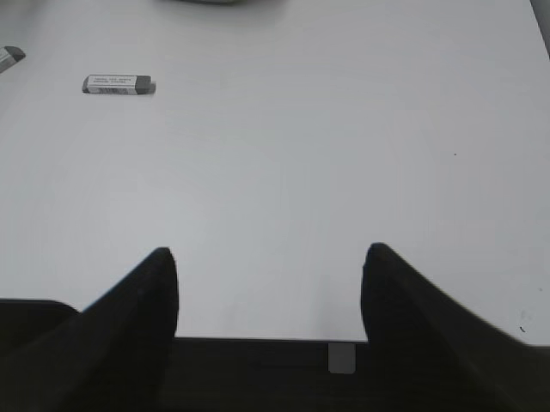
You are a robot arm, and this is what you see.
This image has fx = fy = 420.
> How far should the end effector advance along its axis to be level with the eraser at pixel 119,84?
29.8 cm
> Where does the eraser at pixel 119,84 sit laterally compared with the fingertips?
Left: 13.5 cm
